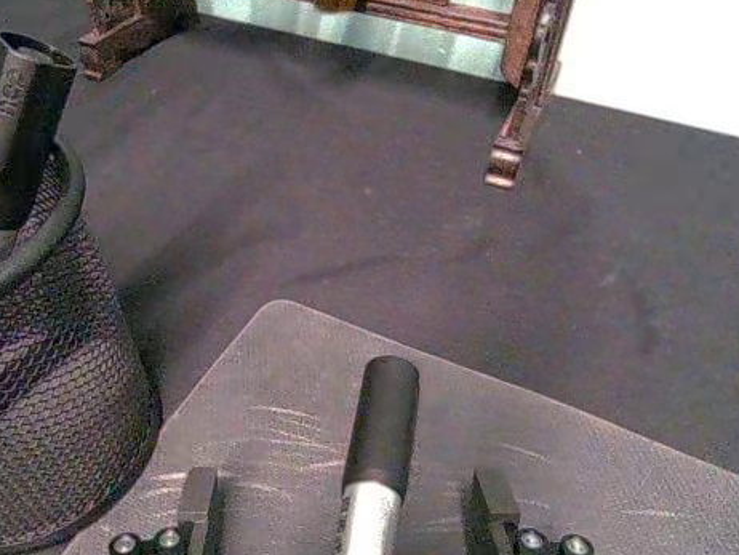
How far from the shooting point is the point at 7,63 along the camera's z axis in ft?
0.43

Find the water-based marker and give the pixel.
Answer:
[376, 440]

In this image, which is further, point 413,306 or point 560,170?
point 560,170

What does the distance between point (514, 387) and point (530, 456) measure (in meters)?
0.03

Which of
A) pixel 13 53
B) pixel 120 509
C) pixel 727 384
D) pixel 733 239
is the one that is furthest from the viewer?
pixel 733 239

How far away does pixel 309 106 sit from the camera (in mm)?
360

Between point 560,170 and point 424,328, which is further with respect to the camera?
point 560,170

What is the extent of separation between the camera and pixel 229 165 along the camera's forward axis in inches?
12.53

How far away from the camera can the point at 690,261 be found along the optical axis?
0.28 metres

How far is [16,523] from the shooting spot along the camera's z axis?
16.6 cm

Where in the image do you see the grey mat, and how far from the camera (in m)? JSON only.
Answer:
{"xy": [639, 520], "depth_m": 0.195}

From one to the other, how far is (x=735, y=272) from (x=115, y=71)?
35.2 centimetres

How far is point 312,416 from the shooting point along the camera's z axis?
0.21 meters

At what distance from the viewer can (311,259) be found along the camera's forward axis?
0.27m

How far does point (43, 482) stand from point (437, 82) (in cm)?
30.8

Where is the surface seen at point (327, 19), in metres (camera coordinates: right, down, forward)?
(-0.028, -0.169, 0.413)

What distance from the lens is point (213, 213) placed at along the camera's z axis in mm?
291

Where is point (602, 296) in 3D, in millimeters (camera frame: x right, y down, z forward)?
(93, 8, 261)

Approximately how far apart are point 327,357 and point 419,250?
2.81 inches
